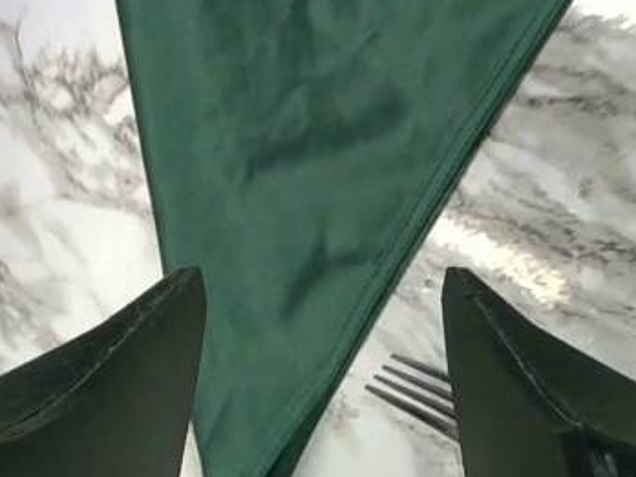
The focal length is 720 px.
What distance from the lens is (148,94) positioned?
338 mm

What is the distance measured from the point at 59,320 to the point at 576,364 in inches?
14.40

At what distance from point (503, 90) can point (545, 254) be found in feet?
0.196

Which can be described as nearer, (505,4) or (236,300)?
(505,4)

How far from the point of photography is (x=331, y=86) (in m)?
0.285

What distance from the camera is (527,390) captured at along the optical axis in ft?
0.273

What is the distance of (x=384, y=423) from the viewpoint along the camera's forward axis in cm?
29.8

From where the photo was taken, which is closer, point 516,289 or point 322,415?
point 516,289

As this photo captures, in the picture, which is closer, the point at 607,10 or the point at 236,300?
the point at 607,10

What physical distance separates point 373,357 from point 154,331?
0.628 ft

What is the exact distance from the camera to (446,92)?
0.258 m

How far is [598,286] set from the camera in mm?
241

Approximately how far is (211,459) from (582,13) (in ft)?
0.816

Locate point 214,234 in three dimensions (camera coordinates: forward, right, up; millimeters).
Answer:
(330, -47, 2)

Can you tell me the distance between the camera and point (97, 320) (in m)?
0.390

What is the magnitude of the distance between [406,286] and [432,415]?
5.2 cm

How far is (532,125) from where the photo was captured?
0.803 ft

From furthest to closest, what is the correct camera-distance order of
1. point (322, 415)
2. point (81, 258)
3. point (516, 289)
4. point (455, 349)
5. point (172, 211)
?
point (81, 258), point (172, 211), point (322, 415), point (516, 289), point (455, 349)

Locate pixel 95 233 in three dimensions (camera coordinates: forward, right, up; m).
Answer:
(0.382, -0.116, 0.003)

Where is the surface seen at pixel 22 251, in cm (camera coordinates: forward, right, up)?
(42.0, -16.9, -0.7)

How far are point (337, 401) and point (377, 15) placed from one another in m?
0.160

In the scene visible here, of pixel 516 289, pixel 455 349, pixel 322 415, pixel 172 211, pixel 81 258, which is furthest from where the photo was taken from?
pixel 81 258

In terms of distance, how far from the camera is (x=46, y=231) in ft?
1.330
